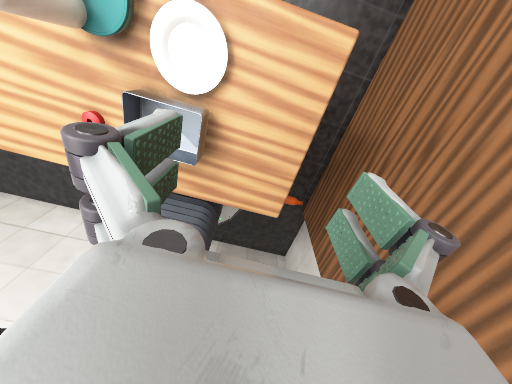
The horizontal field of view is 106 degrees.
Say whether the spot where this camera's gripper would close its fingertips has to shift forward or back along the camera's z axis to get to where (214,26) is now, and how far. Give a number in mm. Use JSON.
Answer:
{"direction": "forward", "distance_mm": 323}

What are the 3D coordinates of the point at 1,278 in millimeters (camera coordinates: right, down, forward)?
(-1598, 543, 1221)

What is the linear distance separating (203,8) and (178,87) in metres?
0.180

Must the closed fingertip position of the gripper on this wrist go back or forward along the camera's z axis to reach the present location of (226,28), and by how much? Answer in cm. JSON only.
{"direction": "forward", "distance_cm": 33.7}

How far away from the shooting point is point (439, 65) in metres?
0.749

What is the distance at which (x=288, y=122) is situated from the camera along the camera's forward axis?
1.879ft

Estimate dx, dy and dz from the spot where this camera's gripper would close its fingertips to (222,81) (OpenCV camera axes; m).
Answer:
(-0.096, -0.289, 0.395)

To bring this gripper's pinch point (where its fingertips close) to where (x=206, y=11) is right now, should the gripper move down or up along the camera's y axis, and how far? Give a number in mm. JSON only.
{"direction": "up", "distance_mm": 398}

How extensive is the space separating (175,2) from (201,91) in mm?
179

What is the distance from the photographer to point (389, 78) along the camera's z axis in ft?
3.361

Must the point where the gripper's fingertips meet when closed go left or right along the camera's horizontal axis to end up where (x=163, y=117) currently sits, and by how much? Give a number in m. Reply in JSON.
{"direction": "left", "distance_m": 0.051}

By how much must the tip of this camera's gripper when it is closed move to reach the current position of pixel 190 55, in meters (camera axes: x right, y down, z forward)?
(-0.172, -0.337, 0.363)

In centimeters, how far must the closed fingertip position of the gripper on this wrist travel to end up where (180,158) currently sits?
51.5

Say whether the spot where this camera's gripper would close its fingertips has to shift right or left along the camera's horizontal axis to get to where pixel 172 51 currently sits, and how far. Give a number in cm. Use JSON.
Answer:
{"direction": "left", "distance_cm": 21.6}

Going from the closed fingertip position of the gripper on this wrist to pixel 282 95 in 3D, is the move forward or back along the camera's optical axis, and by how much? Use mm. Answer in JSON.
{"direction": "forward", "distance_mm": 408}

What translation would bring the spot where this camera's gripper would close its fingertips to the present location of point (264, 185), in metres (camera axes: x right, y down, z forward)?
(0.024, -0.015, 0.558)

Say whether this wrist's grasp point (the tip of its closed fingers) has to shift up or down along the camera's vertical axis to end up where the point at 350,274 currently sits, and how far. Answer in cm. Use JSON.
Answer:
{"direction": "down", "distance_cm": 5.5}

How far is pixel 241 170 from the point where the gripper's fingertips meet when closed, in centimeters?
53.7

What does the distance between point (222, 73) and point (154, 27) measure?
178mm

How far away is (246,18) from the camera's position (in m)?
0.455
